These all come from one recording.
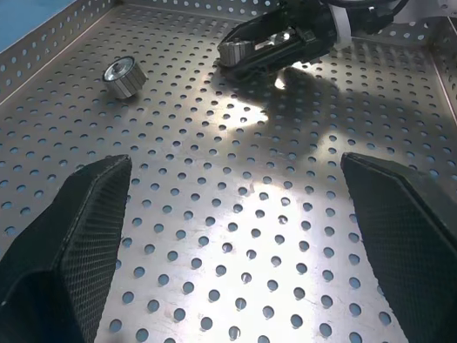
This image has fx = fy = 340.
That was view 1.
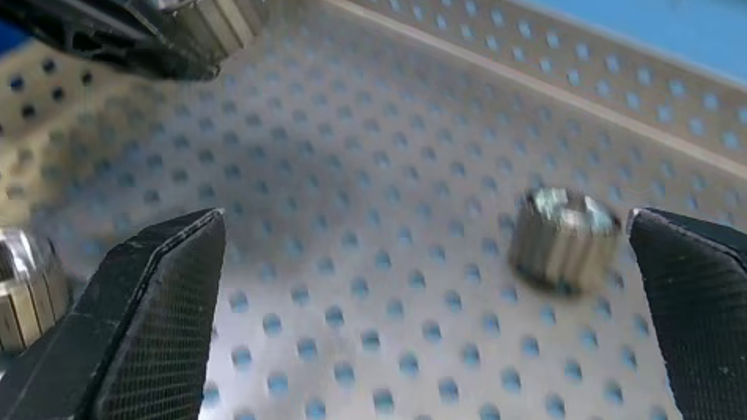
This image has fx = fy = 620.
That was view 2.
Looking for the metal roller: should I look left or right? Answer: Right.
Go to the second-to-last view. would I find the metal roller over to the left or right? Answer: Left.
